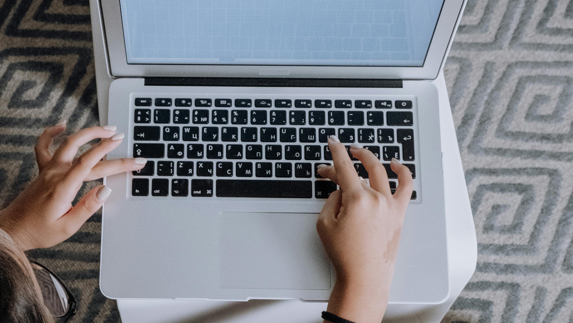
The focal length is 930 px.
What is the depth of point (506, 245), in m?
1.12
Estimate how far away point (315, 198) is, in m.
0.79
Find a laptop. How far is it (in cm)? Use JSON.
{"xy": [272, 91], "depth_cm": 80.8}
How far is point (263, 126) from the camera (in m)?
0.80
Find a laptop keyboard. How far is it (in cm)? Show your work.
Pixel: (260, 143)
Opposite edges: (133, 152), (413, 134)
Size in the image = sqrt((413 - 133)**2 + (152 - 134)**2) = 281 px
Actual size ~ 24.0 cm
Distance = focal length * actual size / size in the image = 930 * 24.0 / 281 = 79.4 cm
